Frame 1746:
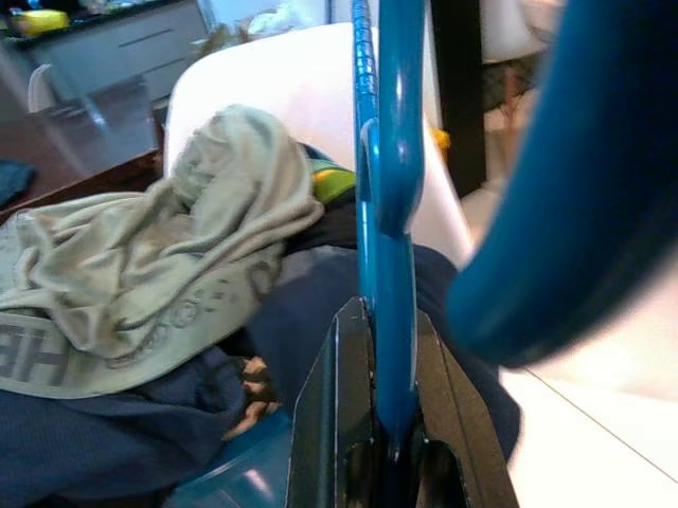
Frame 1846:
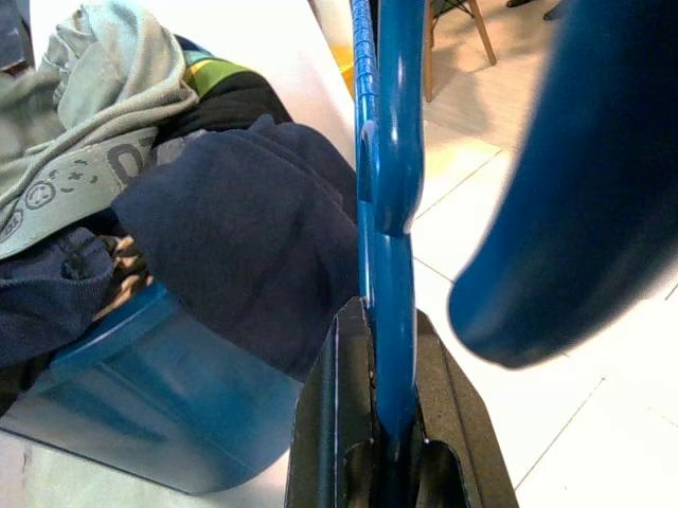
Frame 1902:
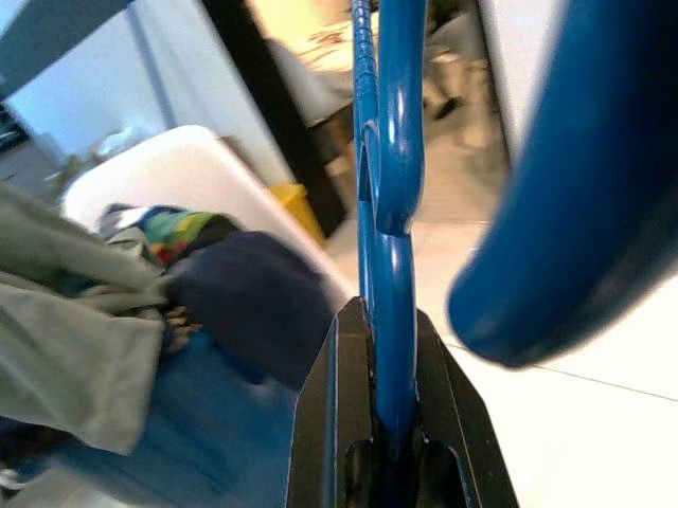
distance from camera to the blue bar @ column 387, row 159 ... 0.061m
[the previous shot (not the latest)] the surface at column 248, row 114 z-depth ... 0.270m
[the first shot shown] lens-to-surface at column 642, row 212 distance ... 0.061m
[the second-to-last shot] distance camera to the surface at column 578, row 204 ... 0.075m
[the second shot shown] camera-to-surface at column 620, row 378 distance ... 0.702m
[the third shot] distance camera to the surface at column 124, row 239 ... 0.437m
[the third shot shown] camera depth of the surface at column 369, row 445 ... 0.064m
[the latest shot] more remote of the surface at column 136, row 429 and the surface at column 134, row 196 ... The surface at column 134, row 196
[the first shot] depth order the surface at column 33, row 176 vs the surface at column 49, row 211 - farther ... The surface at column 33, row 176
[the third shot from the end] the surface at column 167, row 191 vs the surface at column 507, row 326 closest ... The surface at column 507, row 326
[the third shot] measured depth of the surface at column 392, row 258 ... 0.067m
